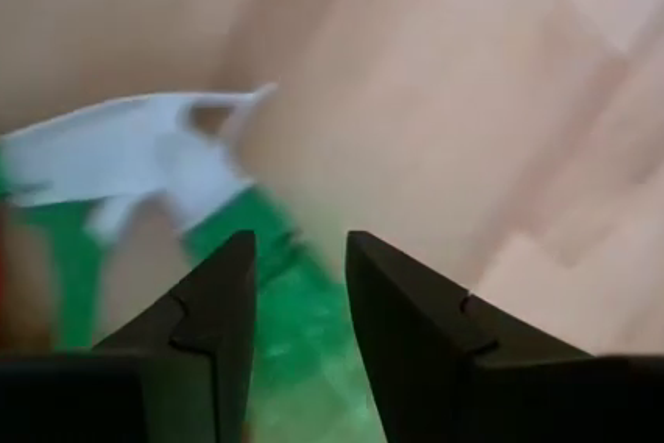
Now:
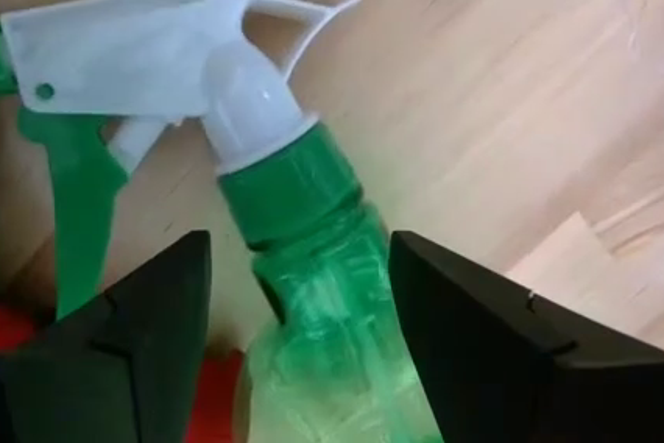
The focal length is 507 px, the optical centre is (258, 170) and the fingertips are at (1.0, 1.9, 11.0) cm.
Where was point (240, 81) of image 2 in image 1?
[181, 157]
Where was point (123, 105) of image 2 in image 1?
[97, 190]
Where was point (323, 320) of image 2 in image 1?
[279, 340]
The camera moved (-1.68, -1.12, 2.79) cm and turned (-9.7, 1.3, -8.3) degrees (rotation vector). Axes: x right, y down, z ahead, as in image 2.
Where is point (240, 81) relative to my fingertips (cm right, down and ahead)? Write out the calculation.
In image 1: (181, 157)
Lens distortion: small
Without the rotation = (181, 157) rotated by (9.7, -1.3, 8.3) degrees = (177, 58)
Disparity in x = 177 - 240 = -63 px
Pixels from centre = 177 - 258 = -81 px
Depth = (focal length * move right - pixels from centre * move ahead) / disparity = (507 * (-1.68) - (-81) * 2.79) / (-63) = (-851.76 - (-225.99)) / (-63) = -625.77 / (-63) = 9.9 cm
Right of the camera = (x - centre x) * depth / focal length = (240 - 258) * 9.9 / 507 = -0.4 cm
Down from the camera = (y - centre y) * depth / focal length = (81 - 170) * 9.9 / 507 = -1.7 cm
From the fingertips = (right, down, depth) - fingertips = (-0.4, -1.7, 9.9) - (1.0, 1.9, 11.0) = (-1.4, -3.6, -1.1) cm
If I closed now, would that point be between the fingertips? no
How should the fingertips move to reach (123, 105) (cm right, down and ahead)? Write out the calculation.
In image 1: (97, 190)
Lens distortion: small
Without the rotation = (97, 190) rotated by (9.7, -1.3, 8.3) degrees = (87, 79)
Disparity in x = 87 - 123 = -36 px
Pixels from centre = 87 - 258 = -171 px
Depth = (focal length * move right - pixels from centre * move ahead) / disparity = (507 * (-1.68) - (-171) * 2.79) / (-36) = (-851.76 - (-477.09)) / (-36) = -374.67 / (-36) = 10.4 cm
Right of the camera = (x - centre x) * depth / focal length = (123 - 258) * 10.4 / 507 = -2.8 cm
Down from the camera = (y - centre y) * depth / focal length = (105 - 170) * 10.4 / 507 = -1.3 cm
From the fingertips = (right, down, depth) - fingertips = (-2.8, -1.3, 10.4) - (1.0, 1.9, 11.0) = (-3.8, -3.2, -0.6) cm
If I closed now, would that point be between the fingertips? no
